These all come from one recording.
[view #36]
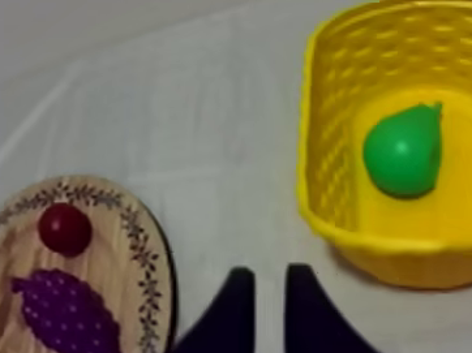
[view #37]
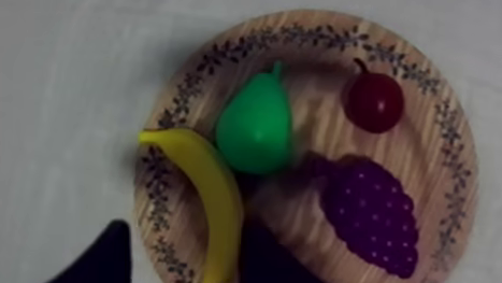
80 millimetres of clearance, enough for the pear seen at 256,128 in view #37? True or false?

true

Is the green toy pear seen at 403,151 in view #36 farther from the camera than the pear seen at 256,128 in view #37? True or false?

true

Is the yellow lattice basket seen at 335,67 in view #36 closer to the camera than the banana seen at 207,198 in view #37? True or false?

false

